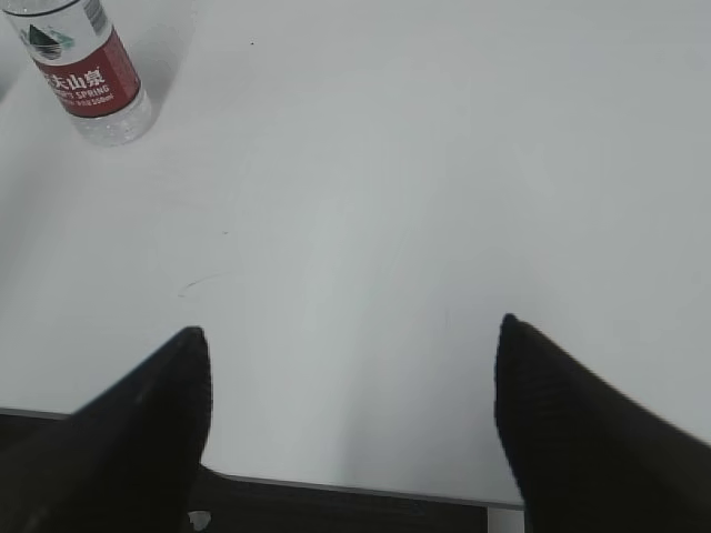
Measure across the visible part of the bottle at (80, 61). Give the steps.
Real span ≈ 6.3 cm
Edges: (46, 82), (119, 38)
Span in the image = √((119 − 46)² + (82 − 38)²) = 85 px
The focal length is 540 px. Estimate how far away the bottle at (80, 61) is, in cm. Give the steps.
Depth = focal length × real span / span in the image = 540 × 6.3 / 85 = 40.0 cm
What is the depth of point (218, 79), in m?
0.507
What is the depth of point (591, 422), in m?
0.080
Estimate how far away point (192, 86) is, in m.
0.504
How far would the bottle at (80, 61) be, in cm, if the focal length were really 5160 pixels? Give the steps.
Depth = focal length × real span / span in the image = 5160 × 6.3 / 85 = 382.4 cm
